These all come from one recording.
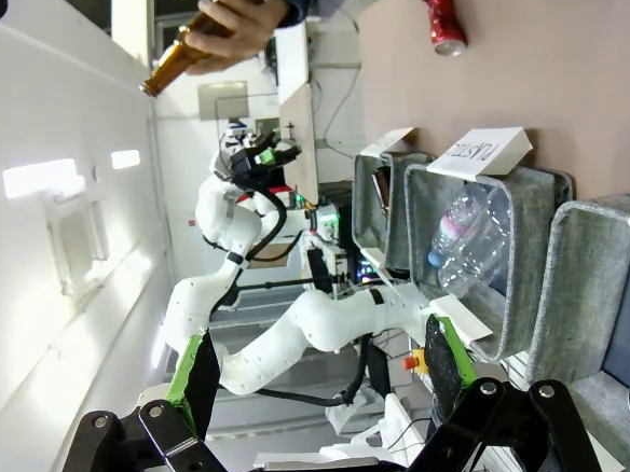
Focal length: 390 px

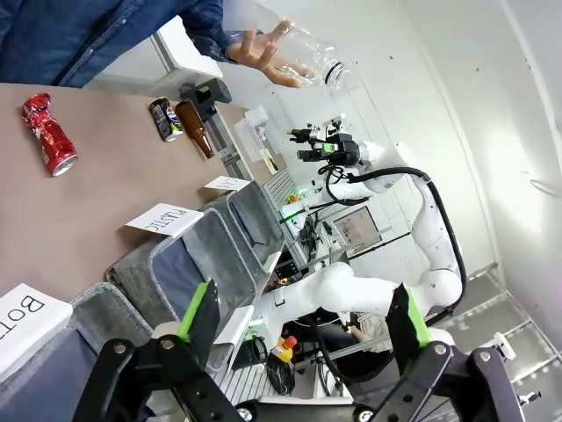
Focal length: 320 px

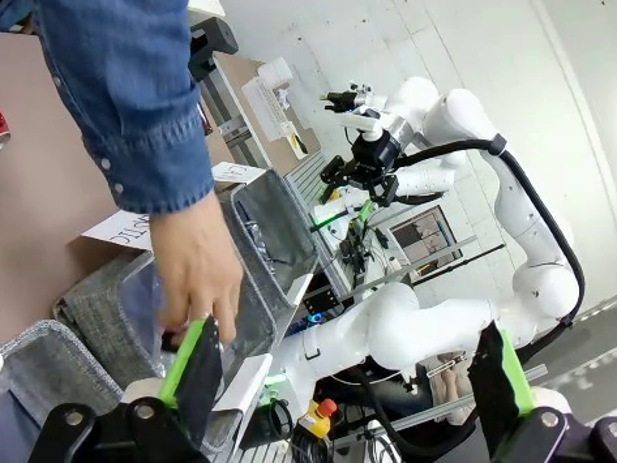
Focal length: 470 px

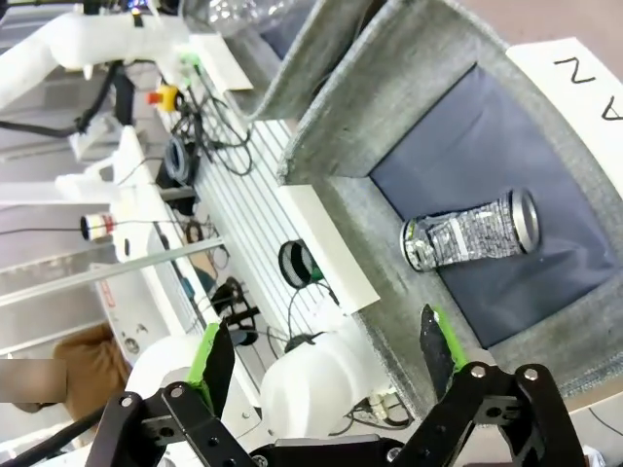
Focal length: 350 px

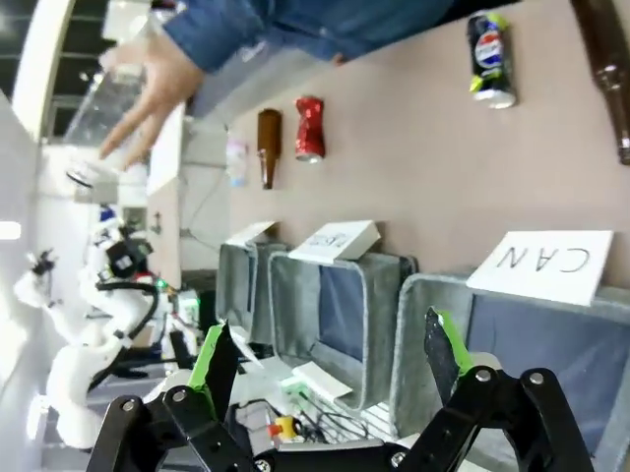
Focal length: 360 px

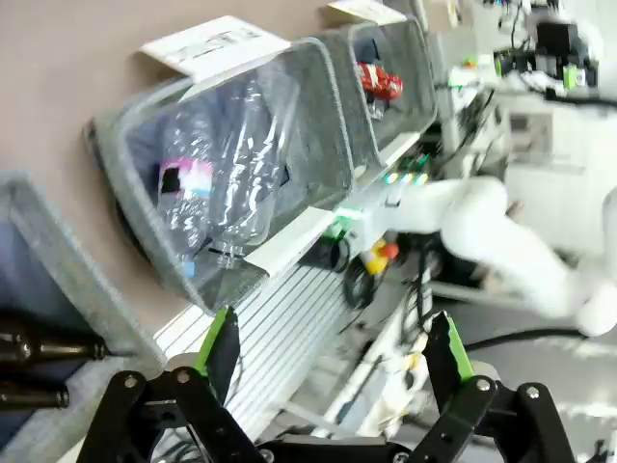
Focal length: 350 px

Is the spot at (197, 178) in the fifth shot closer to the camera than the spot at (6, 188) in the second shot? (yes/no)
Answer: No.
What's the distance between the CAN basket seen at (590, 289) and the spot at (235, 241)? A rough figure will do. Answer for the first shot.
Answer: 3 ft.
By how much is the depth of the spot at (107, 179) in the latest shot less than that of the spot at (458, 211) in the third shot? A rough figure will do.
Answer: 10 ft.
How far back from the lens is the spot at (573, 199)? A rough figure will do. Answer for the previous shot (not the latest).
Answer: 1 ft.
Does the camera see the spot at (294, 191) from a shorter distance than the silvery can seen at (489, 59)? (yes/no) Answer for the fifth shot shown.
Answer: No.
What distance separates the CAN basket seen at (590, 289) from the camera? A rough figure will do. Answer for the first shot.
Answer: 1 ft.
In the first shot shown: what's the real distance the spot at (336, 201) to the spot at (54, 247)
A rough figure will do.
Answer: 6 ft.
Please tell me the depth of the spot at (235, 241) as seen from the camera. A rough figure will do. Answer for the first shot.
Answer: 3 ft.
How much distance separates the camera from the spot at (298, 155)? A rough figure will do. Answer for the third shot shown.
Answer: 8 ft.
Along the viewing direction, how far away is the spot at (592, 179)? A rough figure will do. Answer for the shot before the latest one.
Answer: 1 ft.
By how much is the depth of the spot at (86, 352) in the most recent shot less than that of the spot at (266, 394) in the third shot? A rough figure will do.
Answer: 2 ft.
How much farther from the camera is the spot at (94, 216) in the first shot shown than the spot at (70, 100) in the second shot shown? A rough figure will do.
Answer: 8 ft.
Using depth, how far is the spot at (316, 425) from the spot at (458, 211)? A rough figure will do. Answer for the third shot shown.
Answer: 8 ft.
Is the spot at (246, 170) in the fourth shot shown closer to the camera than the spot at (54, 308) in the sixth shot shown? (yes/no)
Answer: No.
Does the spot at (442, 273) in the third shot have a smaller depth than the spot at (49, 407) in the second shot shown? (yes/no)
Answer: No.
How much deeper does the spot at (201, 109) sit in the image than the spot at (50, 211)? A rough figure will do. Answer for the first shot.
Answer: 10 ft.
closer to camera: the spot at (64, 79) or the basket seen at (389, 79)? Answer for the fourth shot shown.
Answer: The basket seen at (389, 79).
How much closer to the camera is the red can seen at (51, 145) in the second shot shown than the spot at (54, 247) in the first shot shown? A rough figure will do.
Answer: 6 ft.
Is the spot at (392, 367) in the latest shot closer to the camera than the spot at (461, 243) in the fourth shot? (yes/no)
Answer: No.
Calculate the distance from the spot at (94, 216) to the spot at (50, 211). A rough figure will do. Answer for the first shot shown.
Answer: 2 ft.
